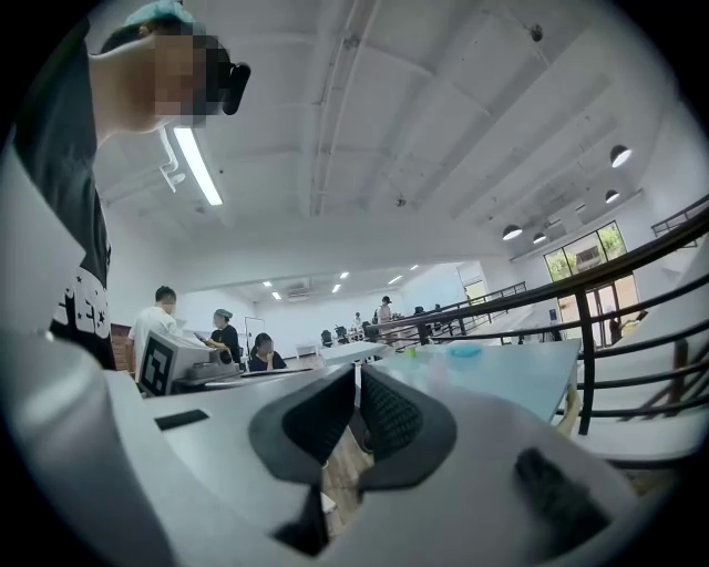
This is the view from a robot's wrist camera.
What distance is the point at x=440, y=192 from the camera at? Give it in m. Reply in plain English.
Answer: 3.79 m from the camera.
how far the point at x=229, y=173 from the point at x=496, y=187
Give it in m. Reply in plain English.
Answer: Roughly 6.17 m.
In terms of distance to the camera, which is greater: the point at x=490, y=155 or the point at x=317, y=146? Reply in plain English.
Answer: The point at x=490, y=155 sits farther back.
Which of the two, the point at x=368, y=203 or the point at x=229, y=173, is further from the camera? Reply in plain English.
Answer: The point at x=368, y=203 is further away.
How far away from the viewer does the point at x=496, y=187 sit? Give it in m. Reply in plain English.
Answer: The camera is 3.46 m from the point at x=496, y=187.
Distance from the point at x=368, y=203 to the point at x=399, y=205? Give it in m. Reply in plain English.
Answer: That's roughly 0.73 m.
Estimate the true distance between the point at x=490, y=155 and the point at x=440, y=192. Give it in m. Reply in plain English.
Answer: It's about 1.52 m.
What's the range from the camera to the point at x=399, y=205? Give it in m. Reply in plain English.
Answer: 3.66 m, roughly.
